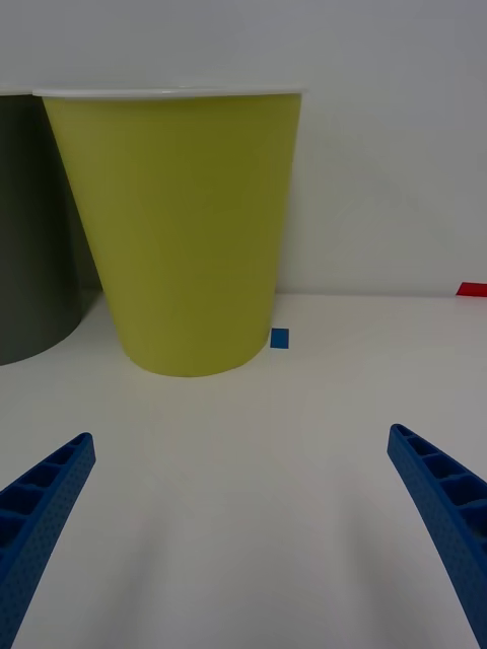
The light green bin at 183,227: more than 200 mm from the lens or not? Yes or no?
Yes
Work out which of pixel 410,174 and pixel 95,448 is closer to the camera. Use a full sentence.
When pixel 410,174 and pixel 95,448 are compared by distance to the camera, the closer is pixel 95,448.
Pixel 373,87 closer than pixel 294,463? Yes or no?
No
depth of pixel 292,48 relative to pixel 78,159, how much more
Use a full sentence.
Subtracting the depth of pixel 78,159 from that of pixel 292,48 gives 106 mm.
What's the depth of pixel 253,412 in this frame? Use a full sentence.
In this image, the depth of pixel 253,412 is roughly 326 mm.
